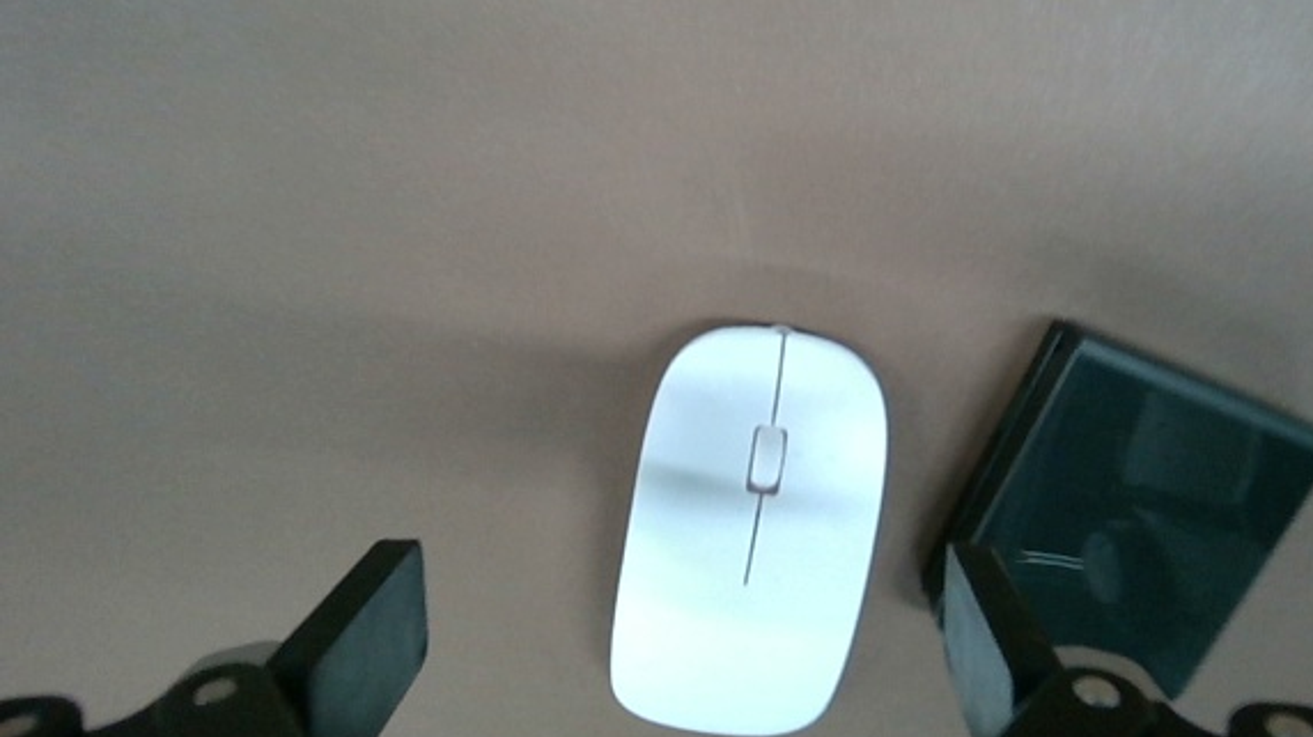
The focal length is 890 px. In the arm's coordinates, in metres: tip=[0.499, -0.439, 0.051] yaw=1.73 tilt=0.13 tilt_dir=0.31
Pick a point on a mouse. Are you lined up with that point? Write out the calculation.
Mouse: at (763, 464)
Going straight down, the gripper lands at: (691, 515)
Offset right in the image ≈ 0.016 m
Offset up in the image ≈ 0.012 m
Image right, in the arm's axes = (cos(yaw), sin(yaw)) = (cos(1.73), sin(1.73)) = (-0.159, 0.987)
Image up, in the arm's axes = (-sin(yaw), cos(yaw)) = (-0.987, -0.159)
Move = offset right × image right + offset up × image up = 0.016 × (-0.159, 0.987) + 0.012 × (-0.987, -0.159) = (-0.014, 0.014) m
Goal = tip + move = (0.499, -0.439) + (-0.014, 0.014) = (0.485, -0.425) m
Distance to move = √((-0.014)² + 0.014²) = 0.01980 m
Lined up (within 0.02 m)? 0.01980 < 0.02, so yes
